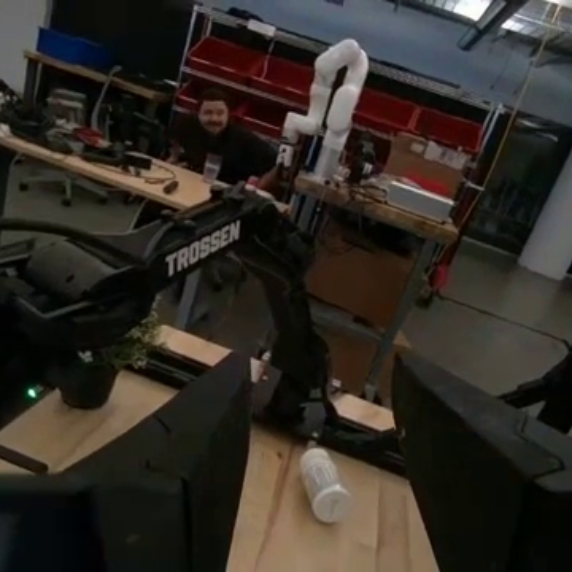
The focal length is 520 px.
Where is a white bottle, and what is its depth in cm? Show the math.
Position in the image: (320, 477)
Opposite edges: (306, 452), (340, 520)
Size in pixels = sqrt((340 - 306)^2 + (520 - 452)^2) = 76 px
Actual size ≈ 10.0 cm
Depth = focal length * actual size / size in pixels = 520 * 10.0 / 76 = 68.4 cm
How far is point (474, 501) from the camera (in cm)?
7.3
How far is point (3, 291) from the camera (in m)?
0.281
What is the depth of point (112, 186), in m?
2.269
